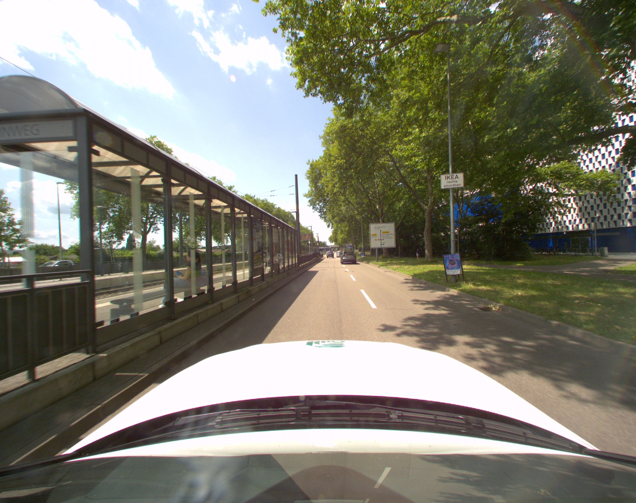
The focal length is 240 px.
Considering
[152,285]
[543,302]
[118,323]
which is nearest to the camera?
[118,323]

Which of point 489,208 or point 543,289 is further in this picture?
point 489,208

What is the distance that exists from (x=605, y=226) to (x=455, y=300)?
38.5m

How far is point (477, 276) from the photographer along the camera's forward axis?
11.1 metres

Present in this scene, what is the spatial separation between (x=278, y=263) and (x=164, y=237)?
26.8 ft

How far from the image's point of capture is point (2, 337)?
204 cm

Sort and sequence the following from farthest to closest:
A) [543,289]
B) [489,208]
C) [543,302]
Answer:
[489,208]
[543,289]
[543,302]

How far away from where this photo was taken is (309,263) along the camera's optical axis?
26.2 m

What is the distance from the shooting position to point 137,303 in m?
3.49

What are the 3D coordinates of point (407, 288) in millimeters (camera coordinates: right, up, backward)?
(3379, -1530, -9491)

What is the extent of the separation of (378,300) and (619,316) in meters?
4.81

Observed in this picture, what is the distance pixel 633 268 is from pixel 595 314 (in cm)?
1730

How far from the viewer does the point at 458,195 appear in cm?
4106

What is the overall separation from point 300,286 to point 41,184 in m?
8.27

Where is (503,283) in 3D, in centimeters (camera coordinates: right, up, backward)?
(646, -118, -850)

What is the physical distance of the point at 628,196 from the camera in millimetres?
27161

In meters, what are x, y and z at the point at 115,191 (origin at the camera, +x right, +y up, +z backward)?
(-4.51, 1.26, -5.19)

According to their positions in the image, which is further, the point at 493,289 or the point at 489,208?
the point at 489,208

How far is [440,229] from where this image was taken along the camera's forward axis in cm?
5282

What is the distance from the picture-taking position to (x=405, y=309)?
6156mm

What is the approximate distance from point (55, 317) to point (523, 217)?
111ft

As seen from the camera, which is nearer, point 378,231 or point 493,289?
point 493,289

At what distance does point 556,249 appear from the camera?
30.1m
